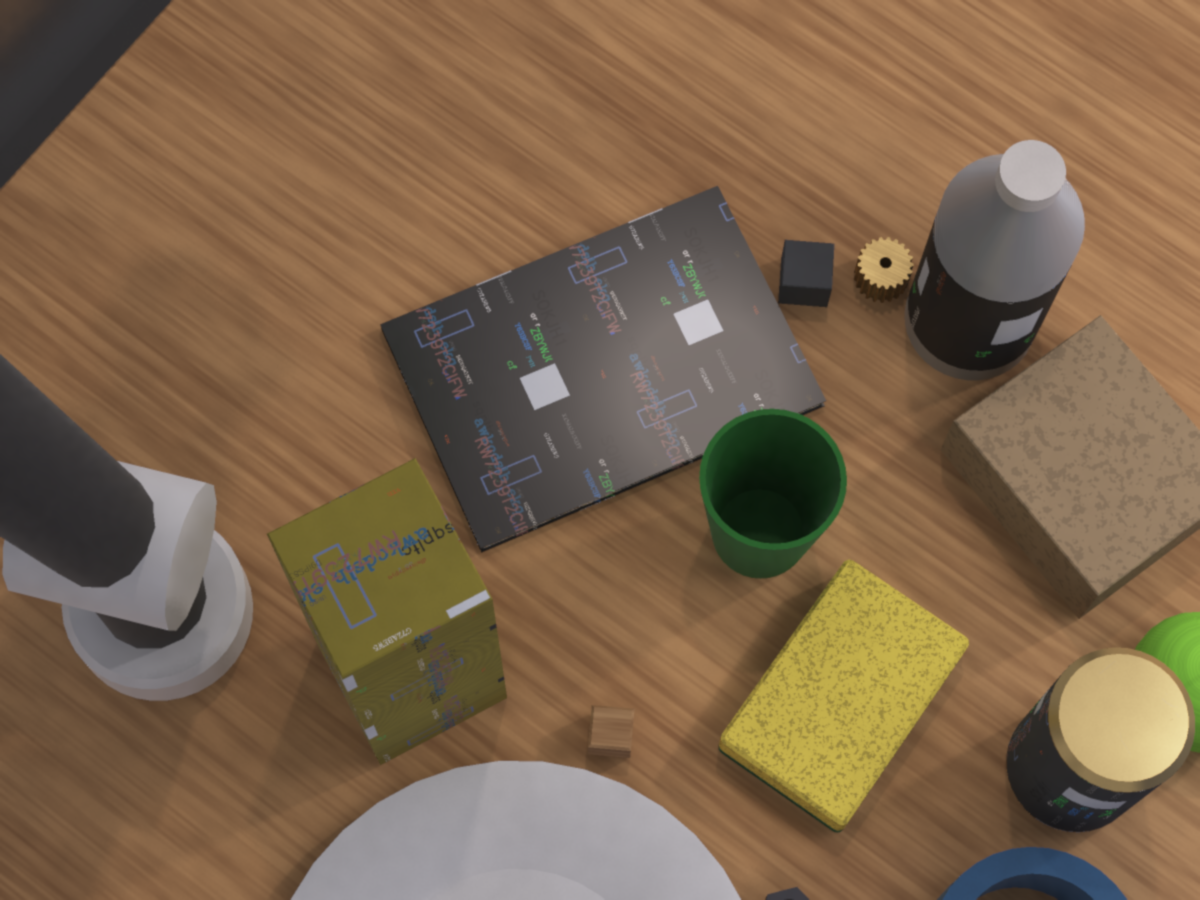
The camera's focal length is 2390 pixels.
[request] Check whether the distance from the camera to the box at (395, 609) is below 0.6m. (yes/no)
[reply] no
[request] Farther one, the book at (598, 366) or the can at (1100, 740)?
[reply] It's the book.
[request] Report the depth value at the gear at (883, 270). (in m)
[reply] It's about 1.245m away.
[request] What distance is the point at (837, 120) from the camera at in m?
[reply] 1.294m.
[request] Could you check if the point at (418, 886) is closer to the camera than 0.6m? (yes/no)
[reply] no
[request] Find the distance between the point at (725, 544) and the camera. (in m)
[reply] 1.160m or so.
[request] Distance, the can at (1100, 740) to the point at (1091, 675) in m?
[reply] I get 0.030m.
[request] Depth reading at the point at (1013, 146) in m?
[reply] Somewhere near 1.086m.
